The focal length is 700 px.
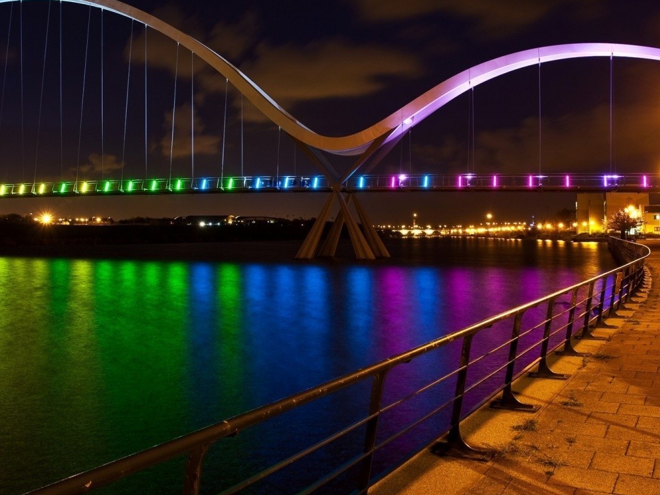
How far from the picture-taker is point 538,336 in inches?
722

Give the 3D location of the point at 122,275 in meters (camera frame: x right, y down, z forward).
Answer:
(-14.46, 1.89, 48.99)

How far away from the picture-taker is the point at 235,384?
15.0 m

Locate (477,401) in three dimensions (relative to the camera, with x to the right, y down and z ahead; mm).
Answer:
(2342, 2437, 11174)

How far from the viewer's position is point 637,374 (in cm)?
819

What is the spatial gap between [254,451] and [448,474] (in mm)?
5474

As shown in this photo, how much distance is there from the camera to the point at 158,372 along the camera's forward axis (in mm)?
16164

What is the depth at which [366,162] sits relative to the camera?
6419cm

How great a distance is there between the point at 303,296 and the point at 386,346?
13.9 meters

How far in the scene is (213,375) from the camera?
16.0 m

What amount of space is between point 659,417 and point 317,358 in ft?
40.9

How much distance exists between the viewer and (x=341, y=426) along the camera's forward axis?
35.4ft

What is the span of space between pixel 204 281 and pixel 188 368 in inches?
1083

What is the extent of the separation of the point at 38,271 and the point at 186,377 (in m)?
40.7

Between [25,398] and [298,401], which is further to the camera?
[25,398]

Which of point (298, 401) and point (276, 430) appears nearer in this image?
point (298, 401)

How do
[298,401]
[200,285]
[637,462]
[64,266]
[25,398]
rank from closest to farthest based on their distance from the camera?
[298,401] → [637,462] → [25,398] → [200,285] → [64,266]

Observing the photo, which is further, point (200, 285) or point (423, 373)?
point (200, 285)

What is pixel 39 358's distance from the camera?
18213 millimetres

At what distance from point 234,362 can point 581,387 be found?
11383mm

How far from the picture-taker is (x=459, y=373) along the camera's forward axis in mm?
4940

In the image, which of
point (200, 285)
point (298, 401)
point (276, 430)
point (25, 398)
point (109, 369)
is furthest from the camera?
point (200, 285)

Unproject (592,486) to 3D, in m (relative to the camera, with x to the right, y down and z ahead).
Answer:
(1.70, 1.54, 4.57)
